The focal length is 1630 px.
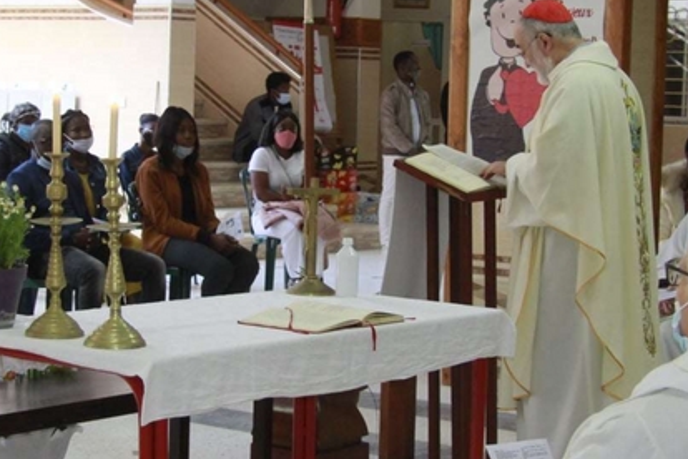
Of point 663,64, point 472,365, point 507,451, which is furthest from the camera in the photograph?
point 663,64

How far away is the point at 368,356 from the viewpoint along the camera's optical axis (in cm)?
498

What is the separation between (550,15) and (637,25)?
1836 mm

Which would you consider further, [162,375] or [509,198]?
[509,198]

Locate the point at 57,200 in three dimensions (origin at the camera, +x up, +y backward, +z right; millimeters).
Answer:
(83, -4642, -820)

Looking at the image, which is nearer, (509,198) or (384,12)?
(509,198)

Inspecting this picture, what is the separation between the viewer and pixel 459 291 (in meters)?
5.98

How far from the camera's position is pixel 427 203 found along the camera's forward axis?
20.2 feet

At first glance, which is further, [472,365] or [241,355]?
[472,365]

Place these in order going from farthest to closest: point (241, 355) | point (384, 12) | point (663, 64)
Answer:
point (384, 12), point (663, 64), point (241, 355)

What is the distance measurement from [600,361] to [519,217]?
1.90 feet

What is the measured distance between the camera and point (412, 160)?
5.70m

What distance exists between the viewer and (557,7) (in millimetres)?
5922

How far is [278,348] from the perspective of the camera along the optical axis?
4680 millimetres

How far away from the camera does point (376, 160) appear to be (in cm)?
1860

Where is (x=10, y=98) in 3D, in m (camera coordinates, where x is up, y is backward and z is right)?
(1.36, -16.89, -3.48)

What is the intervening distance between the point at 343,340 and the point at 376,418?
9.42ft

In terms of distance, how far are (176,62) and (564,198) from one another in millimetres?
10065

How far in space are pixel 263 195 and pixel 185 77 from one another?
17.7 ft

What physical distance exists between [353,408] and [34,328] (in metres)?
1.73

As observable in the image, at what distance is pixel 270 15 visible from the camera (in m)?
20.2

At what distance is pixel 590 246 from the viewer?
568 centimetres

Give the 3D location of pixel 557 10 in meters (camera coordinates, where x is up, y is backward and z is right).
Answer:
(0.78, -5.91, 0.76)
